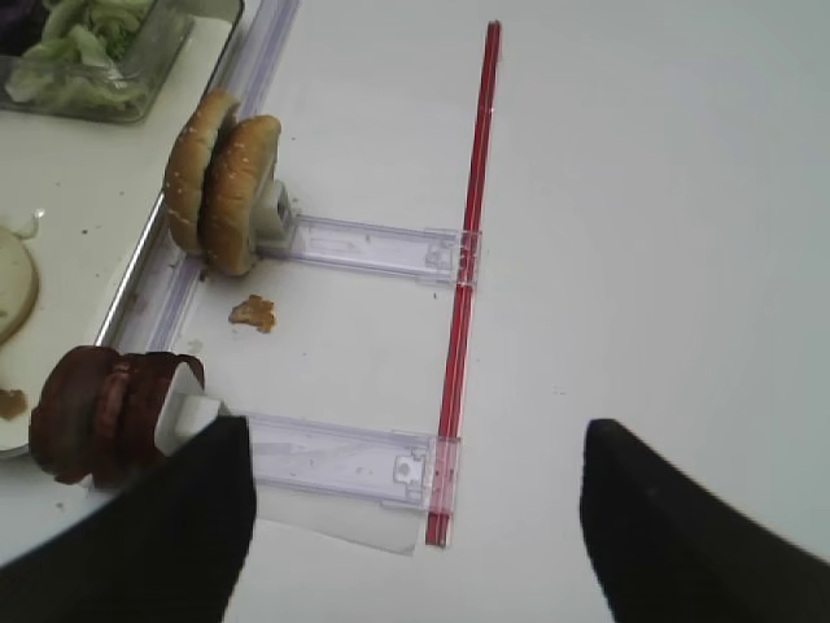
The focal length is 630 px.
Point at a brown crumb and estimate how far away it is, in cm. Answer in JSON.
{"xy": [254, 312], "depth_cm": 36.6}
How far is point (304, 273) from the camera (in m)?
0.381
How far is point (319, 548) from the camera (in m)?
0.305
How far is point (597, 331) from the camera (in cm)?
37.2
